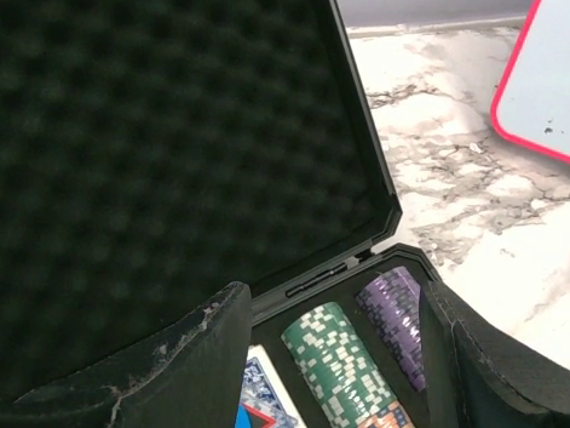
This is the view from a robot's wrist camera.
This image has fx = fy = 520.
[request] Compare the depth of the spot at pixel column 246, row 382 and the spot at pixel column 242, row 294. Which is farther?
[reply] The spot at pixel column 246, row 382
[request] How far away from the viewer does the spot at pixel column 55, row 290 sit?
[reply] 29.9 cm
[request] Next, the distance between the spot at pixel column 63, row 404 and the spot at pixel column 310, row 15.
[reply] 29.4 cm
[request] From the camera's point of view, is the spot at pixel column 310, row 15 more than 60 cm away? Return a boolean.
[reply] False
[request] Say how far the spot at pixel column 55, row 290 is from the spot at pixel column 361, row 321.
[reply] 17.0 cm
[request] Out of the spot at pixel column 361, row 321 and the spot at pixel column 63, row 404, which is closer in?
[reply] The spot at pixel column 63, row 404
[request] What's the camera depth reading for the spot at pixel column 225, row 411?
[reply] 11.9 cm
